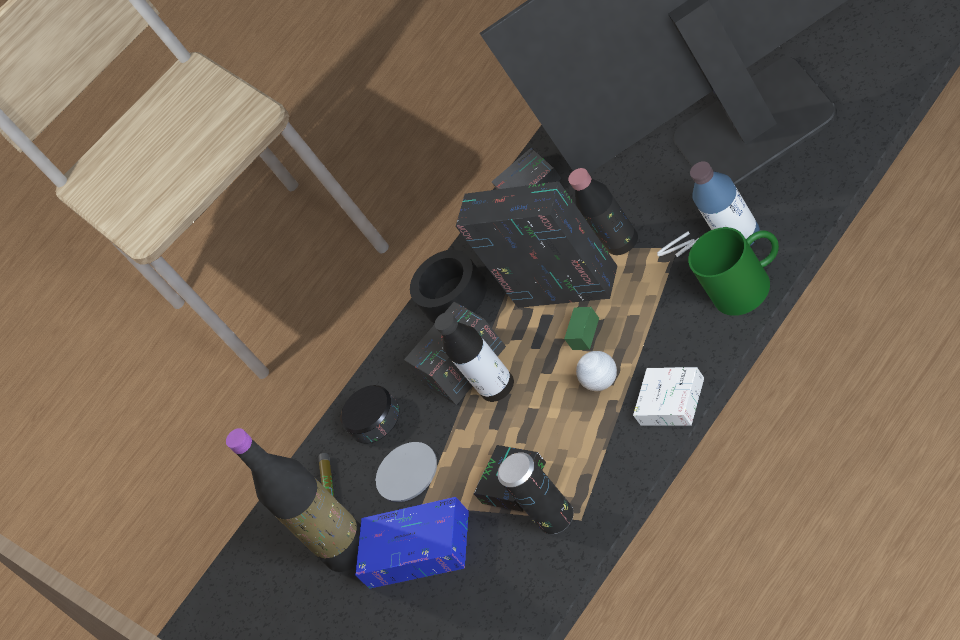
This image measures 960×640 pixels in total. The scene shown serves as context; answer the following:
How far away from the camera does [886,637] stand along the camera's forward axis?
347.1 centimetres

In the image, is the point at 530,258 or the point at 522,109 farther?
the point at 522,109

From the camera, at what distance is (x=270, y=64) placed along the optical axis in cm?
518.6

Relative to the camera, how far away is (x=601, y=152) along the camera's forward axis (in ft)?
9.931

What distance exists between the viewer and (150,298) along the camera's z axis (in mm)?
4872

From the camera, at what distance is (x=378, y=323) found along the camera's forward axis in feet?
14.664

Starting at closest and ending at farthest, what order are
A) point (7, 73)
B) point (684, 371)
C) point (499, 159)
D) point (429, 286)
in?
point (684, 371)
point (429, 286)
point (7, 73)
point (499, 159)

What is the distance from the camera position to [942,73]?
9.841ft

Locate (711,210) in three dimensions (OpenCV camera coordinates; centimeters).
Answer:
(32.2, -15.2, 290.9)

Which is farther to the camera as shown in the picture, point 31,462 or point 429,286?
point 31,462

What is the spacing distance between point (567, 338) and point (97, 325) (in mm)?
2171

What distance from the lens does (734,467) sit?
3.816 m

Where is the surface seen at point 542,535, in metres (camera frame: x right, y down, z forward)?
(0.085, 0.293, 2.842)

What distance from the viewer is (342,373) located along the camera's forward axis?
443.2 cm

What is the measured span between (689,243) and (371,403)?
52.2 centimetres

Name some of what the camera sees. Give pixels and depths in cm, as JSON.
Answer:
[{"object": "coaster", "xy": [406, 472], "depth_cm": 301.8}, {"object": "bottle", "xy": [721, 201], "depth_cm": 289.8}]

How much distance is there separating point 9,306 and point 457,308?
2.328 m

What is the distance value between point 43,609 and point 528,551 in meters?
1.904
